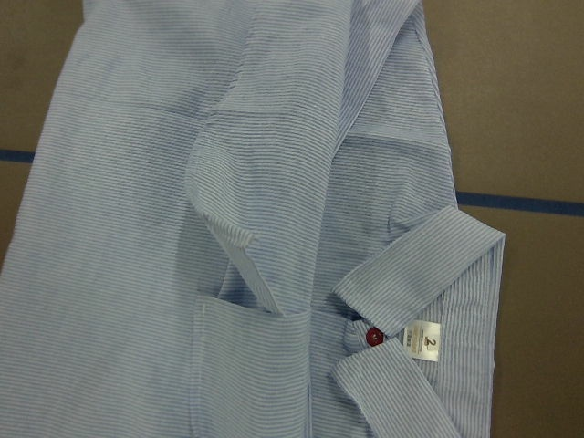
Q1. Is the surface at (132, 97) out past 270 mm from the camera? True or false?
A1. true

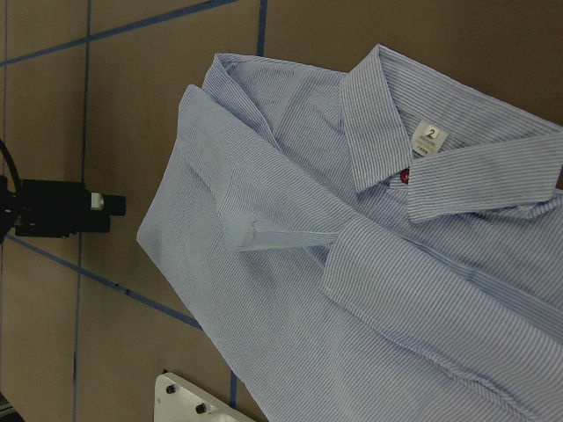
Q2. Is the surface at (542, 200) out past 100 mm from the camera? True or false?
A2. true

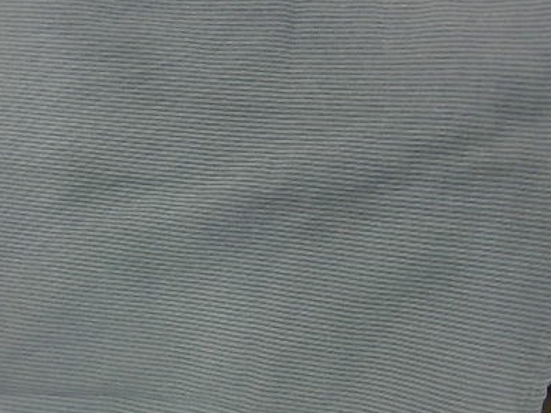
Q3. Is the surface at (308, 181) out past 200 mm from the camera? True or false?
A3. true

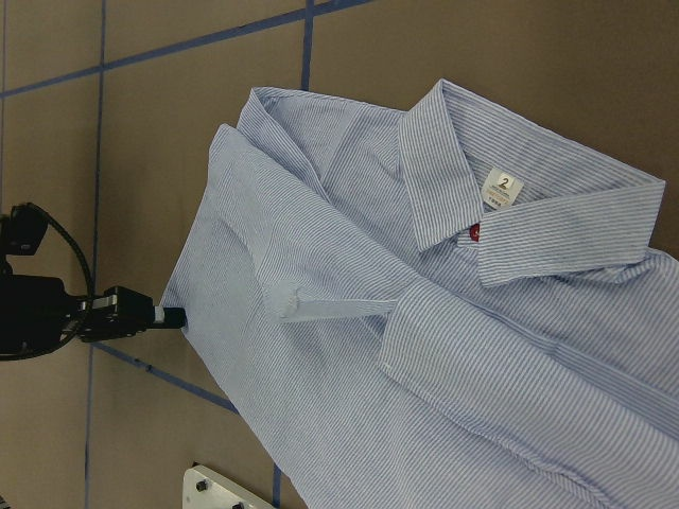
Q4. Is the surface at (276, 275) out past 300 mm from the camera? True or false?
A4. true

